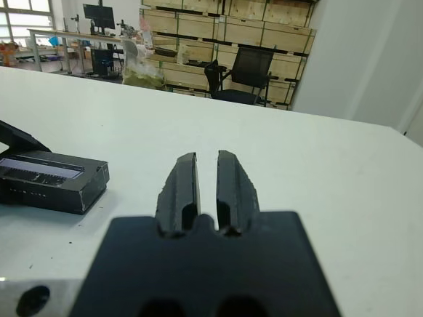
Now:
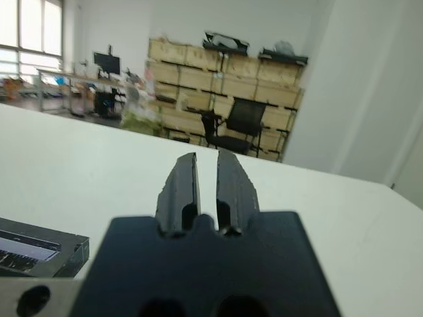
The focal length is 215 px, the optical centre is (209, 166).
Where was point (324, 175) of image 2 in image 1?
[330, 116]
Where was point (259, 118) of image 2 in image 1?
[266, 67]
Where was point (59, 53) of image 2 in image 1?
[48, 9]
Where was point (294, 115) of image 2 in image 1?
[304, 62]
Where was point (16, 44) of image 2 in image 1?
[3, 4]
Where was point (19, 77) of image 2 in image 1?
[12, 41]
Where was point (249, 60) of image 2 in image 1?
out of view
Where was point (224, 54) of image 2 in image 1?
out of view
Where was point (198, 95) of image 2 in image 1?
[200, 45]
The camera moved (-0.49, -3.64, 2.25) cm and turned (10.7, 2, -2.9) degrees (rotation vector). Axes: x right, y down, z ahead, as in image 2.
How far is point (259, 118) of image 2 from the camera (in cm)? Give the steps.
Match in image 1: (266, 67)
Lens distortion: small
Corrected for the turn = (266, 67) rotated by (-10.7, -2, 2.9) degrees = (258, 115)
Disparity in y = 115 - 118 = -3 px, too small to triangulate
Estimated depth ≈ 251.0 cm
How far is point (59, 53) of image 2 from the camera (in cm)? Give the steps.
Match in image 1: (48, 9)
Lens distortion: too large to triangulate
Estimated depth ≈ 426.7 cm
